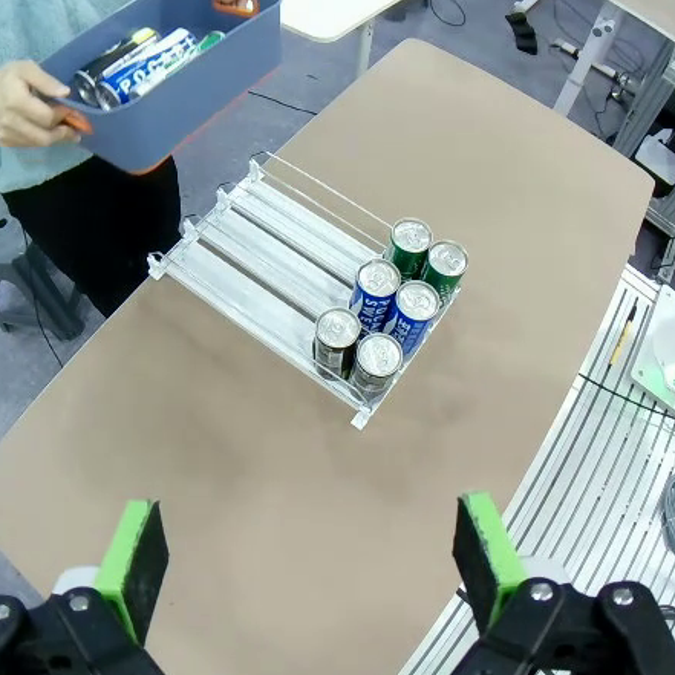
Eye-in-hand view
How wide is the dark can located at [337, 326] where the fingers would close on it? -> 4.5 cm
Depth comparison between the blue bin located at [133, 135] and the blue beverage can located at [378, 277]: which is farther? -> The blue beverage can
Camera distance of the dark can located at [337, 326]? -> 62.5 cm
